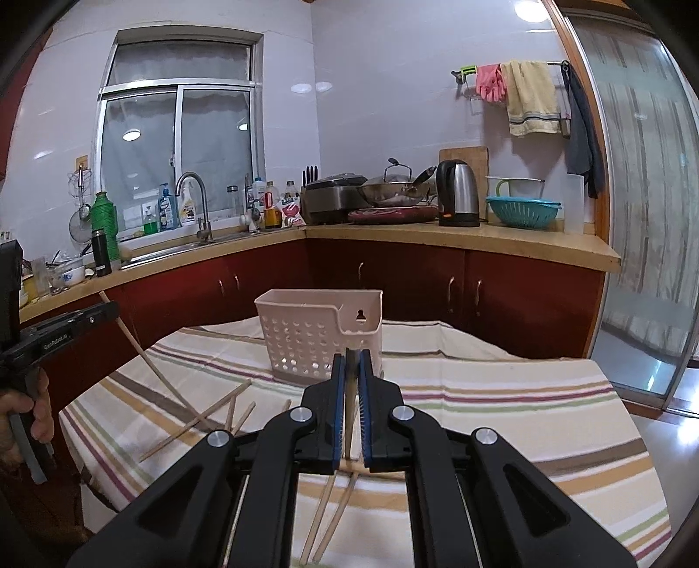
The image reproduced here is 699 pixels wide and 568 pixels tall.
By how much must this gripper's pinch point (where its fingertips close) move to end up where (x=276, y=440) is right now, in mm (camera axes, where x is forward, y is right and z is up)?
(-63, -22, -5)

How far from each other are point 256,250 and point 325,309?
74.6 centimetres

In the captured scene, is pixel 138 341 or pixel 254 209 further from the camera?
pixel 254 209

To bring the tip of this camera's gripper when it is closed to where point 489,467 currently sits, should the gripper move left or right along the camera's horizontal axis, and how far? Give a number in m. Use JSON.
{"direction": "right", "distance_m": 0.036}

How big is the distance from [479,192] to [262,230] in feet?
3.61

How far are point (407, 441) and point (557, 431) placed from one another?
334 mm

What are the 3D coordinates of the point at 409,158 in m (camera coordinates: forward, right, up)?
(1.264, 0.312, 0.719)

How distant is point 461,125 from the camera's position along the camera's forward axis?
100.4 cm

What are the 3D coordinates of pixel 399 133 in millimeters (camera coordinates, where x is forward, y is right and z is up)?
(1253, 269, 874)

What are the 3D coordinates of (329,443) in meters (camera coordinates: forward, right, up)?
(0.071, -0.006, -0.044)

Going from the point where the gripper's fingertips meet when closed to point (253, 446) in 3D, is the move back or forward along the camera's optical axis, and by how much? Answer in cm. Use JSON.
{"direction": "back", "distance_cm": 6.0}

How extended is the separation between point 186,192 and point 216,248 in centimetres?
70.6

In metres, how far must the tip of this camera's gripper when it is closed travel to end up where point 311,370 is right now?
0.28

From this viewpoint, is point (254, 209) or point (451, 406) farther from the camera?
point (254, 209)

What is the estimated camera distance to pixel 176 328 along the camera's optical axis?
2.629 ft

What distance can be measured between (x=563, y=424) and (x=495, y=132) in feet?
3.82

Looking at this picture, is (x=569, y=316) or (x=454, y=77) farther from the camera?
(x=454, y=77)

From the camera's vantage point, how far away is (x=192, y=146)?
1.28 metres

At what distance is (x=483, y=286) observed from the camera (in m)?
0.64

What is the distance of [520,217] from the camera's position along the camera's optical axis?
2.467 ft

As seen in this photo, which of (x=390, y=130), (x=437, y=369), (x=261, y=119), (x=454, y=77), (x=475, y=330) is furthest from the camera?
(x=261, y=119)

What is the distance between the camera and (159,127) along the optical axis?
3.563ft

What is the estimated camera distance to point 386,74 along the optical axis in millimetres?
1156

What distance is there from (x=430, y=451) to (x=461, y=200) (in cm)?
85.8

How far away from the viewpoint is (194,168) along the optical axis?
1.33 metres

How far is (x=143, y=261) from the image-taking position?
72.2 cm

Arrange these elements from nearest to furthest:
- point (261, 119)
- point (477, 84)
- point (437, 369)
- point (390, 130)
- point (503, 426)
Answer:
point (503, 426), point (437, 369), point (477, 84), point (390, 130), point (261, 119)
